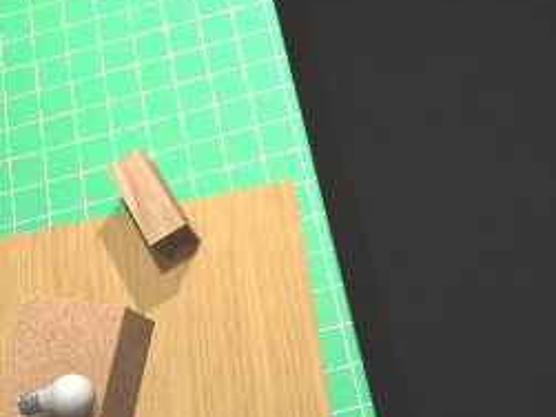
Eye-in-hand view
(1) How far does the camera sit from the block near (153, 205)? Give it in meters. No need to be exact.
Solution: 0.55 meters
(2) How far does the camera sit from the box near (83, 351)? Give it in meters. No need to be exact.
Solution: 0.50 meters
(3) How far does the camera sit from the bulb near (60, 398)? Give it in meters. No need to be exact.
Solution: 0.45 meters
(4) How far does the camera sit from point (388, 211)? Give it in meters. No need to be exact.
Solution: 1.41 meters
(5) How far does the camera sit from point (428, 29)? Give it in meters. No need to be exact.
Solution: 1.57 meters
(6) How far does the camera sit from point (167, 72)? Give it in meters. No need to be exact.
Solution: 0.66 meters
